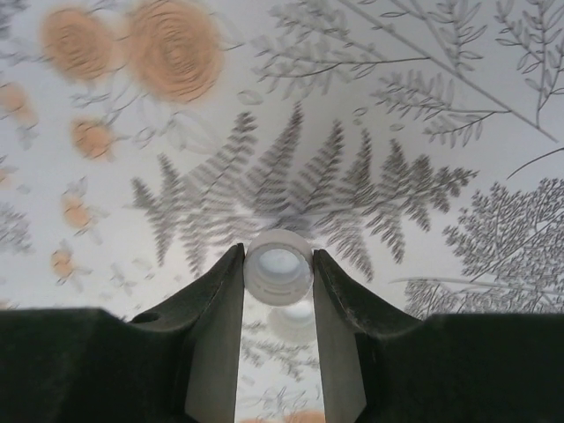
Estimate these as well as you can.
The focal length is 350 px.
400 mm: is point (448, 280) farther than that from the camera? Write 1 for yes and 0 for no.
0
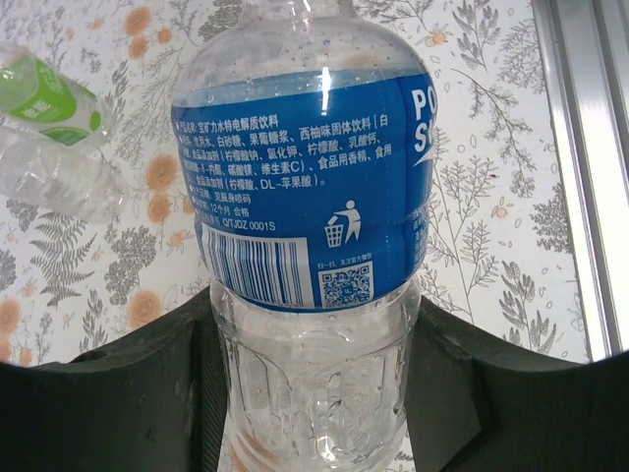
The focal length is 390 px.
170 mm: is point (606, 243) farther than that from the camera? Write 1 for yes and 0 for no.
1
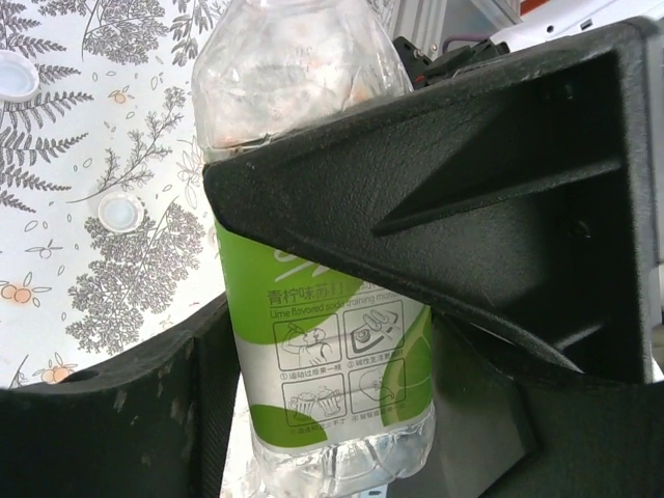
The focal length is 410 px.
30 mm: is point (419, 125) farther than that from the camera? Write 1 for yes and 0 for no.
1
